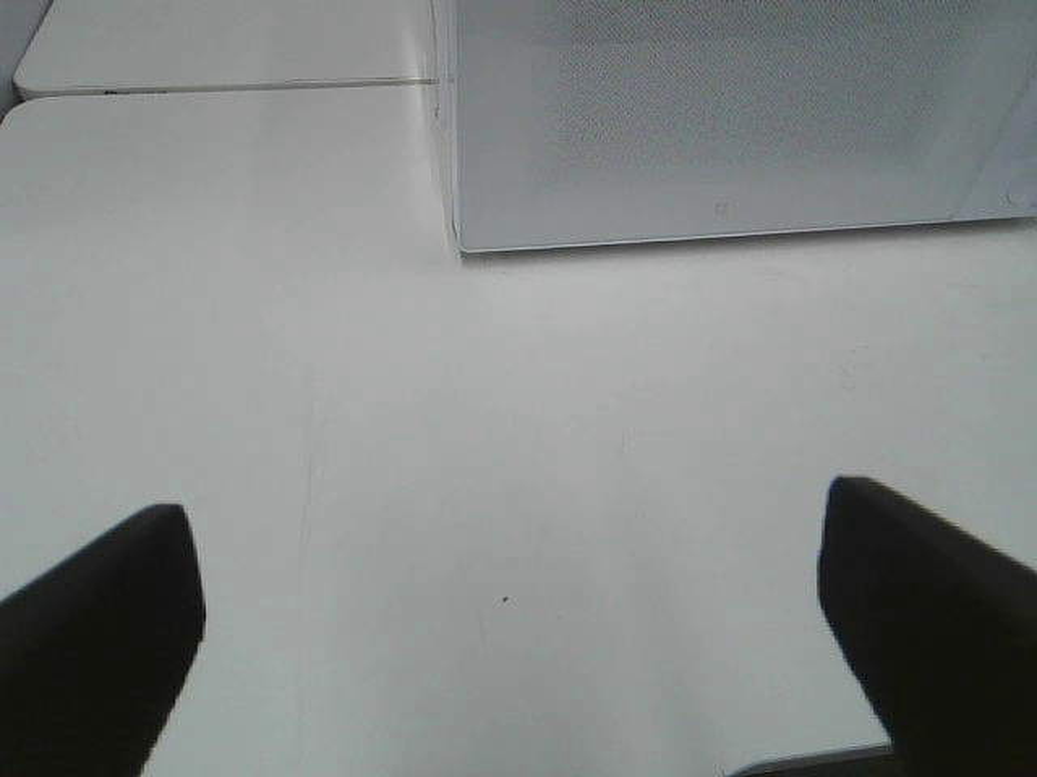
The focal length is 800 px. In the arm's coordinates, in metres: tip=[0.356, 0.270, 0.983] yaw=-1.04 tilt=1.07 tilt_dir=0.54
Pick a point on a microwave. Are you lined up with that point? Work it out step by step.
Microwave: pixel (603, 120)
Spot straight below the gripper: below the image
Offset right in the image ≈ 0.053 m
Offset up in the image ≈ 0.351 m
Image right, in the arm's axes = (cos(yaw), sin(yaw)) = (cos(-1.04), sin(-1.04)) = (0.506, -0.862)
Image up, in the arm's axes = (-sin(yaw), cos(yaw)) = (0.862, 0.506)
Move = offset right × image right + offset up × image up = 0.053 × (0.506, -0.862) + 0.351 × (0.862, 0.506) = (0.329, 0.132) m
New position = tip + move = (0.356, 0.270) + (0.329, 0.132) = (0.685, 0.402) m
Distance to move = √(0.329² + 0.132²) = 0.354 m
Lined up (within 0.02 m)? 0.354 ≥ 0.02, so no
